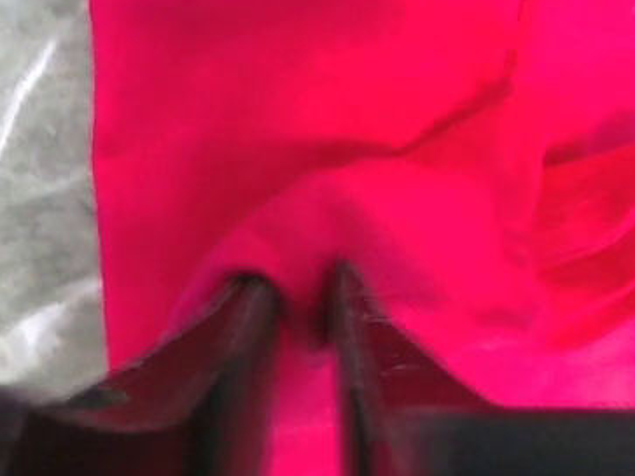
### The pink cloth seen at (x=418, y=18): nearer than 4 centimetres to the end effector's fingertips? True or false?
false

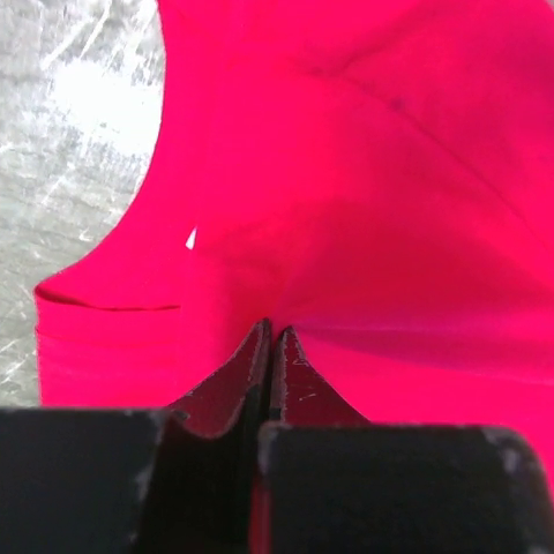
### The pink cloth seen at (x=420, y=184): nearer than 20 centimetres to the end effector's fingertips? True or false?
true

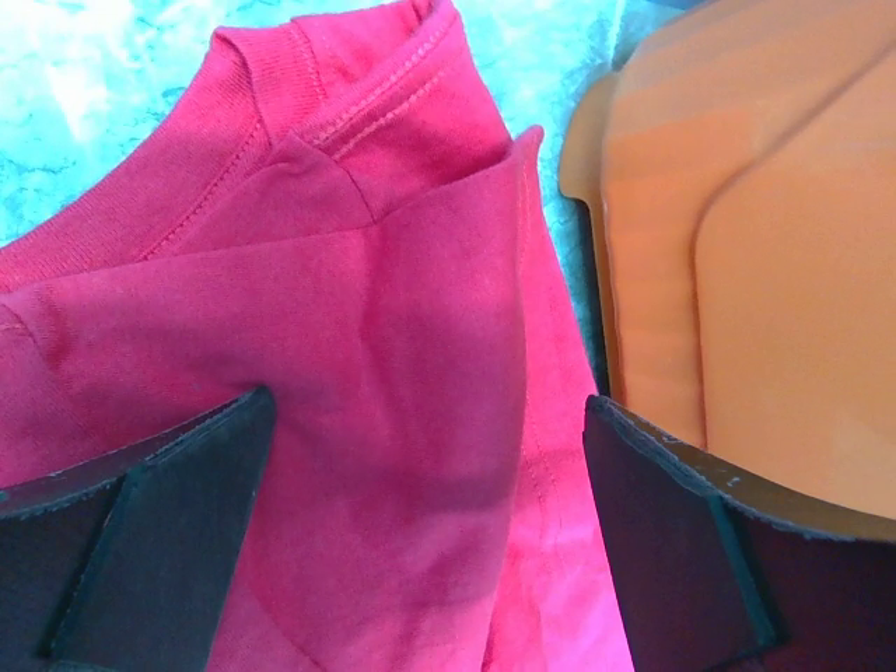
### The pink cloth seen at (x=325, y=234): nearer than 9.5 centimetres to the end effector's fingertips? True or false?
true

